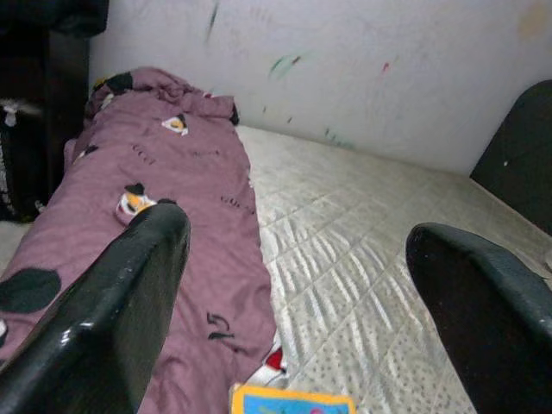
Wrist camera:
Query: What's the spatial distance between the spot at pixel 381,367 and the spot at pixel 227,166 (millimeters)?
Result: 646 mm
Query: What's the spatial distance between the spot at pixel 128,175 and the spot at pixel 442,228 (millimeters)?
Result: 834 mm
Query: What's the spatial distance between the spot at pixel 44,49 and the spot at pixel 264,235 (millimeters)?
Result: 734 mm
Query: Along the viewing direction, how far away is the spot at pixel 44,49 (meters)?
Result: 0.893 m
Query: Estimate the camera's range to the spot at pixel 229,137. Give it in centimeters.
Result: 117.7 cm
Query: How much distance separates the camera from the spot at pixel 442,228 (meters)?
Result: 0.090 m
